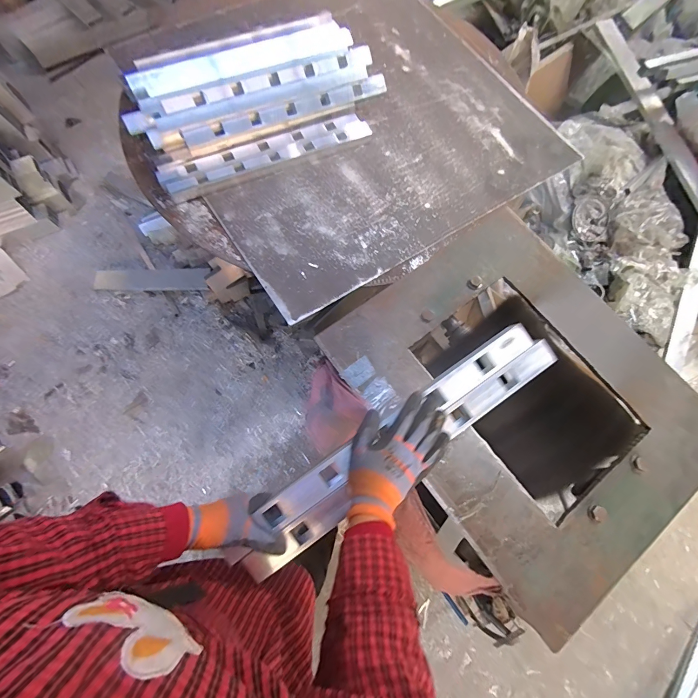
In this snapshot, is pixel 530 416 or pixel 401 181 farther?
pixel 401 181

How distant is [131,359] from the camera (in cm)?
131.6

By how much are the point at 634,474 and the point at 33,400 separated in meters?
1.751

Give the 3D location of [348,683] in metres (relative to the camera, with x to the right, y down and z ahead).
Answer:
(0.000, 0.297, 0.314)

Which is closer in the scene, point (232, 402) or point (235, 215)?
point (235, 215)

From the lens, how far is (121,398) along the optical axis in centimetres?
128.6

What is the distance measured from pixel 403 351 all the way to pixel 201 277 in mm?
1044

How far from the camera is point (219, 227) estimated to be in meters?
0.863

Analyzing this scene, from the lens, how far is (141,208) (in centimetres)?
148.6

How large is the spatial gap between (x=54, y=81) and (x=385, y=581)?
232.2cm

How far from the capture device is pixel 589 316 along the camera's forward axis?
683mm

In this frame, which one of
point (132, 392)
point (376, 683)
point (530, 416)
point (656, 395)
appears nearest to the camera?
point (376, 683)

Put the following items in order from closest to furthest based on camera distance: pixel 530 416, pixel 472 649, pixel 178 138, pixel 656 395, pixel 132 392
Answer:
pixel 530 416, pixel 656 395, pixel 178 138, pixel 472 649, pixel 132 392

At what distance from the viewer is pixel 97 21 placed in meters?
1.628

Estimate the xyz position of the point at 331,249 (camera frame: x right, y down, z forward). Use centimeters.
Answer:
(-4.2, -24.1, 85.5)

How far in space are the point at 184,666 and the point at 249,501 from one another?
0.272 m

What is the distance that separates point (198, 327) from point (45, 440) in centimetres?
64.8

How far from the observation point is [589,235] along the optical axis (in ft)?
4.101

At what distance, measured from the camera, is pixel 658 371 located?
65.5cm

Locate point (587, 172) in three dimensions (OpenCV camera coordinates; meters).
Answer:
(0.848, -0.627, 1.262)

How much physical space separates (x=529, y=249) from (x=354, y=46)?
0.703m

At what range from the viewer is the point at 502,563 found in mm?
535

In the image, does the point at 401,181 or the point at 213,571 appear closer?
the point at 213,571
